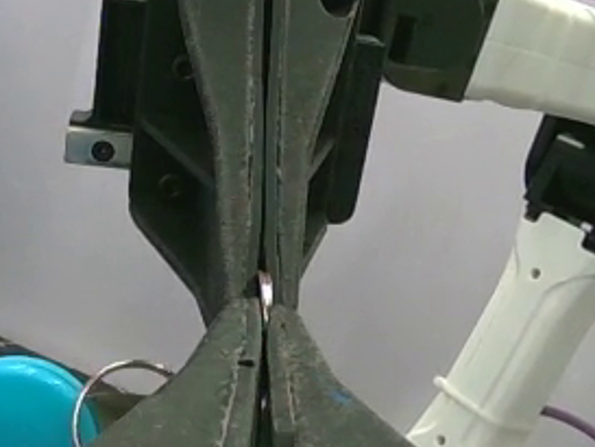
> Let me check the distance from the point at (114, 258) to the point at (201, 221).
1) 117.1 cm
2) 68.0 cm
2)
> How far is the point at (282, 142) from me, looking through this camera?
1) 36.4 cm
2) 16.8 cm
2)
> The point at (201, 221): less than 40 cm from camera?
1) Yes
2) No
1)
